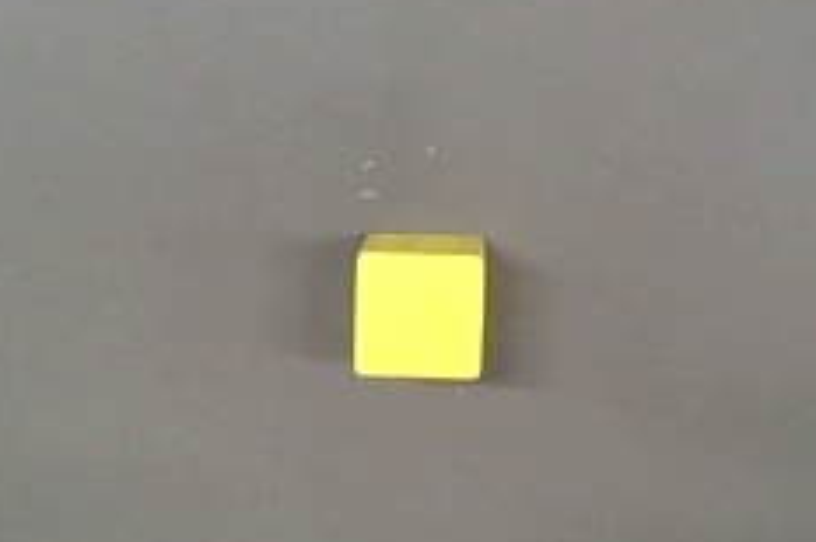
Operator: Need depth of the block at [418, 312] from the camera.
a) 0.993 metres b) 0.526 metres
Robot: b
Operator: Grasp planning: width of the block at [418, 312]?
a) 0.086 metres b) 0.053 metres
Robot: b
